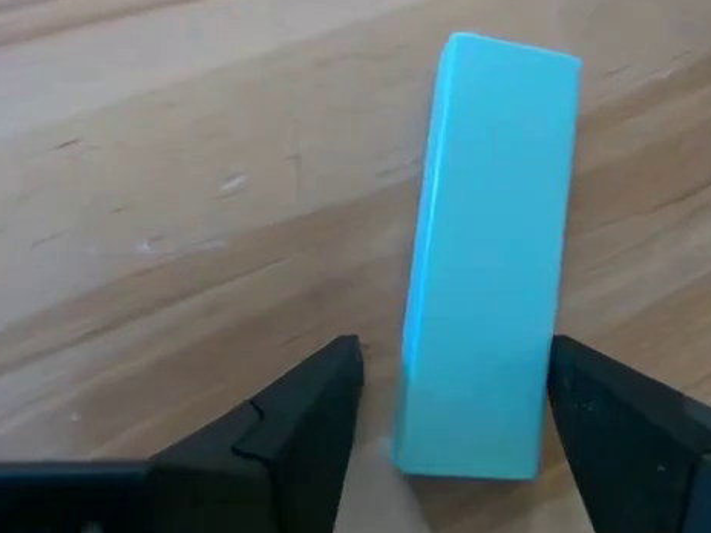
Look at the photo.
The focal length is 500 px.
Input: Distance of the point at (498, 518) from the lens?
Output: Roughly 109 millimetres
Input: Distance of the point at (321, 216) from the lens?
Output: Roughly 109 millimetres
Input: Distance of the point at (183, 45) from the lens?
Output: Roughly 108 millimetres
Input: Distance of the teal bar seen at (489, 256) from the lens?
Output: Roughly 96 millimetres
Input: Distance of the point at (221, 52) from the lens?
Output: Roughly 109 millimetres
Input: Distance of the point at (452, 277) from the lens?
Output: Roughly 96 millimetres
